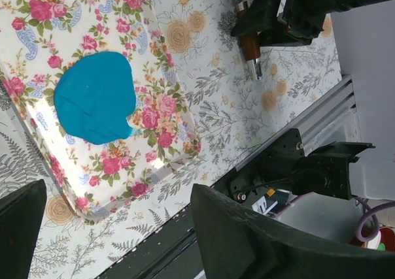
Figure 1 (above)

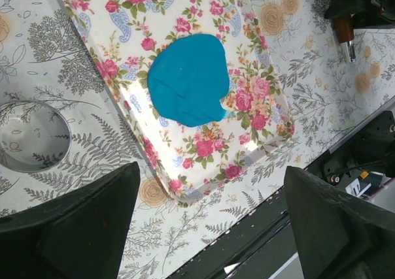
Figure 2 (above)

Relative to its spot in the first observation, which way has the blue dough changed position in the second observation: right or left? Right.
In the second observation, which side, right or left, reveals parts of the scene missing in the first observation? Left.
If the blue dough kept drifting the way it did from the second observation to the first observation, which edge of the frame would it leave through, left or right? Left.
